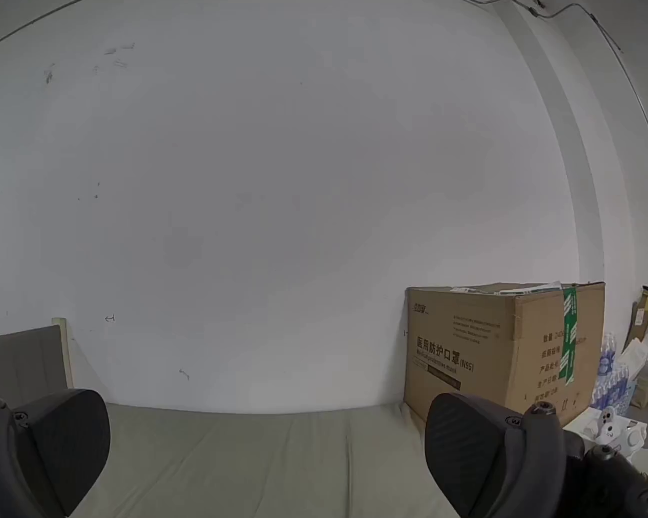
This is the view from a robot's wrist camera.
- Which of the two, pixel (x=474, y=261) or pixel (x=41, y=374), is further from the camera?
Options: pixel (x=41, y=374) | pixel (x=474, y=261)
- pixel (x=474, y=261)
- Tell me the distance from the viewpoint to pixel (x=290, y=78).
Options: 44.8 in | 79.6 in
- 44.8 in
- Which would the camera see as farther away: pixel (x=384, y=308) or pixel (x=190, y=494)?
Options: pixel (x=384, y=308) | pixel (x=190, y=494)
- pixel (x=384, y=308)
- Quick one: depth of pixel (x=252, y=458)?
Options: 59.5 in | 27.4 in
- 27.4 in
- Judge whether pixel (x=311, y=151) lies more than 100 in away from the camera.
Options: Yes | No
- No
